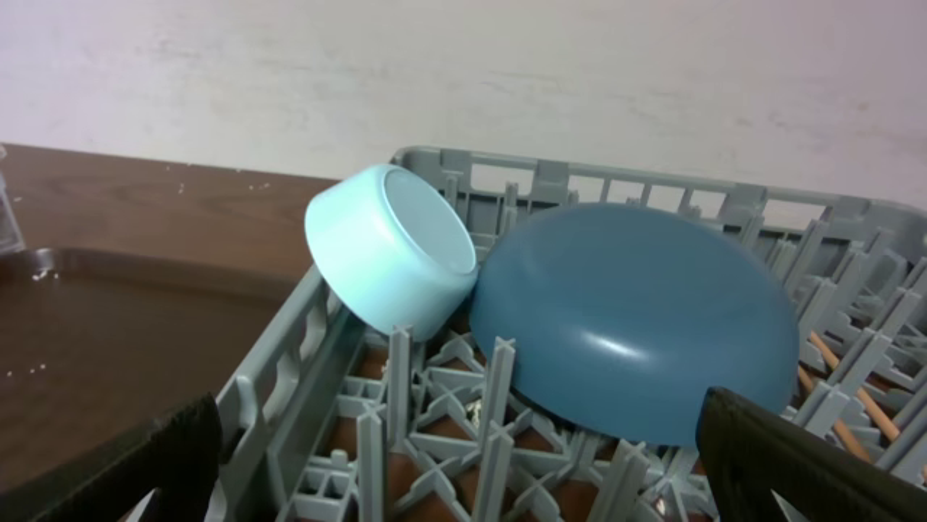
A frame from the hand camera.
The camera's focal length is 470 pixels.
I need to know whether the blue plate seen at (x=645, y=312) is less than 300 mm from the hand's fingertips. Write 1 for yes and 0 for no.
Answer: 1
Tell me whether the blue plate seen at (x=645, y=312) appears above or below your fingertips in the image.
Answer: above
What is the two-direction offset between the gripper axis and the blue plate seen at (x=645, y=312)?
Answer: 95 mm to the right; 54 mm down
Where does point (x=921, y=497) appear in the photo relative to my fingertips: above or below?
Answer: below
